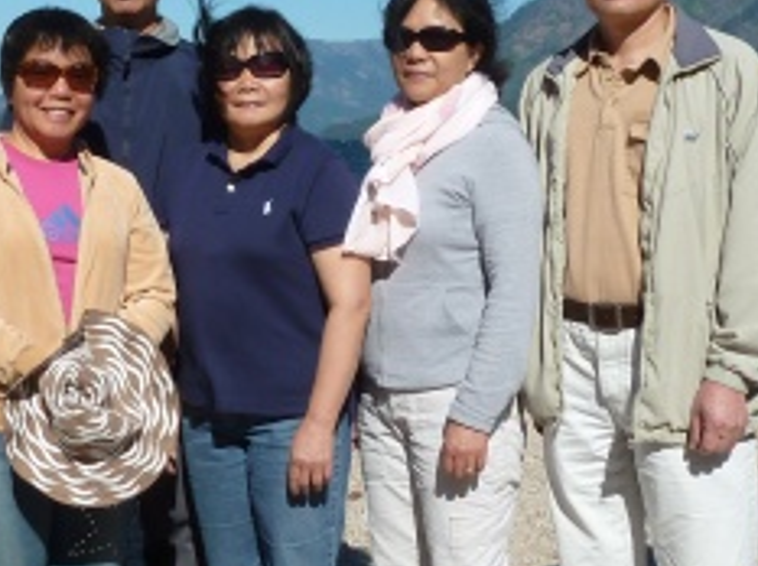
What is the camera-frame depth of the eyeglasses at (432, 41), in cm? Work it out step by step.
Opposite edges: (388, 39), (468, 39)
Physical size parallel to the image plane ≈ 15.0 cm
Size in the image = 468 - 388 = 80 px
Focal length ≈ 1500 px
Distance = focal length · physical size / size in the image = 1500 · 15.0 / 80 = 281.2 cm
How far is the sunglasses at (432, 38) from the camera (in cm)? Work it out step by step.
Opposite edges: (387, 39), (468, 39)
Physical size parallel to the image plane ≈ 15.2 cm
Size in the image = 468 - 387 = 81 px
Distance = focal length · physical size / size in the image = 1500 · 15.2 / 81 = 281.5 cm
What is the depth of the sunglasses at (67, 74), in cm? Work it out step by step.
Opposite edges: (17, 72), (99, 78)
Physical size parallel to the image plane ≈ 14.9 cm
Size in the image = √((99 - 17)² + (78 - 72)²) = 82 px
Distance = focal length · physical size / size in the image = 1500 · 14.9 / 82 = 272.6 cm
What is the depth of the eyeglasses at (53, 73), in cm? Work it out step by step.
Opposite edges: (17, 73), (99, 79)
Physical size parallel to the image plane ≈ 14.9 cm
Size in the image = √((99 - 17)² + (79 - 73)²) = 82 px
Distance = focal length · physical size / size in the image = 1500 · 14.9 / 82 = 272.6 cm
